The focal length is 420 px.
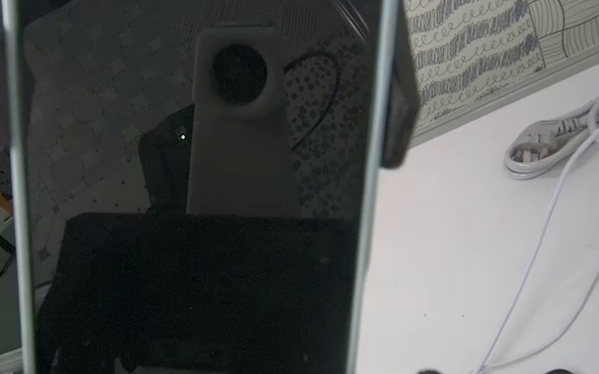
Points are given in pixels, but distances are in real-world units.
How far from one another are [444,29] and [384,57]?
62.1cm

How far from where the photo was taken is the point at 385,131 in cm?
8.5

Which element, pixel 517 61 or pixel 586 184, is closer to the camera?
pixel 586 184

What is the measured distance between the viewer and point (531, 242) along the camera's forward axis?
472 millimetres

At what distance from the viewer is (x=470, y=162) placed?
57.8 cm

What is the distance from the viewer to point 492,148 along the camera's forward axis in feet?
1.882

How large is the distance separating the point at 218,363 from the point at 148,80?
0.190 feet

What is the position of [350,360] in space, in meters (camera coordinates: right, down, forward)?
(0.010, 0.034, 0.094)

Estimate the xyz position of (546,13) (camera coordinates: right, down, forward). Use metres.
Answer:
(0.326, -0.224, 0.636)

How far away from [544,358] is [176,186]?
409 millimetres

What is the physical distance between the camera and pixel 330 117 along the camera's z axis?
8.1 centimetres

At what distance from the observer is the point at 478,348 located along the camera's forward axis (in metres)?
0.428

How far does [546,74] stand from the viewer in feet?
2.276

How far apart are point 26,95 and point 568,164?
1.719 feet

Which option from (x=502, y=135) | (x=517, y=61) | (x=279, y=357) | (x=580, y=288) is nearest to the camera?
(x=279, y=357)

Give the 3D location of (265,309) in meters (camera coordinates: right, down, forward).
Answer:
(-0.008, 0.024, 0.089)

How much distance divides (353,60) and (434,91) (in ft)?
2.177

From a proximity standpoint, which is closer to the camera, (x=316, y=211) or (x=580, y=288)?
(x=316, y=211)

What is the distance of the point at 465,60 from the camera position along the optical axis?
0.673 m

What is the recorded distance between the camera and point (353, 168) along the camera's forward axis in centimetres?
8.4

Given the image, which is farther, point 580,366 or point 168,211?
point 580,366

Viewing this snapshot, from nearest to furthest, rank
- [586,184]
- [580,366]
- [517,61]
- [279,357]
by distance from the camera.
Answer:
[279,357]
[580,366]
[586,184]
[517,61]

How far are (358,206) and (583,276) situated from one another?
0.420m
